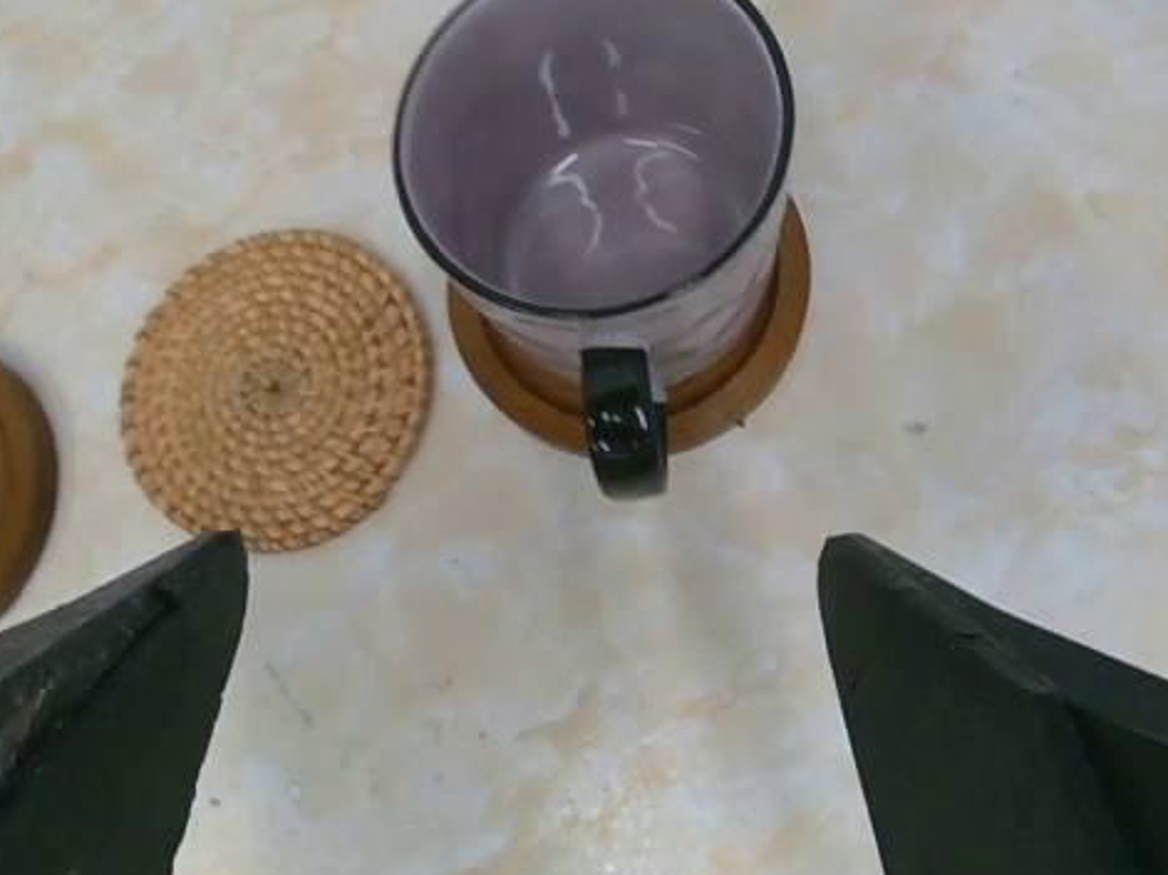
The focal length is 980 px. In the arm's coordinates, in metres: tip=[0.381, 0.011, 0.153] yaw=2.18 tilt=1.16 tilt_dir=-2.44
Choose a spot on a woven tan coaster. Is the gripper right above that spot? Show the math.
Woven tan coaster: at (278, 368)
Spot straight below the gripper: (638, 618)
Error right in the picture ≈ -0.113 m
Error up in the picture ≈ 0.080 m
Picture right, in the arm's axes = (cos(yaw), sin(yaw)) = (cos(2.18), sin(2.18)) = (-0.572, 0.820)
Picture up, in the arm's axes = (-sin(yaw), cos(yaw)) = (-0.820, -0.572)
Move = error right × picture right + error up × picture up = -0.113 × (-0.572, 0.820) + 0.080 × (-0.820, -0.572) = (-0.001, -0.138) m
Goal = tip + move = (0.381, 0.011) + (-0.001, -0.138) = (0.380, -0.127) m
Length of the move = √((-0.001)² + (-0.138)²) = 0.138 m
Lined up (within 0.02 m)? 0.138 ≥ 0.02, so no
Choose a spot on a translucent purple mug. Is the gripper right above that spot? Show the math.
Translucent purple mug: at (593, 137)
Spot straight below the gripper: (638, 618)
Error right in the picture ≈ -0.005 m
Error up in the picture ≈ 0.133 m
Picture right, in the arm's axes = (cos(yaw), sin(yaw)) = (cos(2.18), sin(2.18)) = (-0.572, 0.820)
Picture up, in the arm's axes = (-sin(yaw), cos(yaw)) = (-0.820, -0.572)
Move = error right × picture right + error up × picture up = -0.005 × (-0.572, 0.820) + 0.133 × (-0.820, -0.572) = (-0.106, -0.080) m
Goal = tip + move = (0.381, 0.011) + (-0.106, -0.080) = (0.275, -0.069) m
Length of the move = √((-0.106)² + (-0.080)²) = 0.133 m
Lined up (within 0.02 m)? 0.133 ≥ 0.02, so no
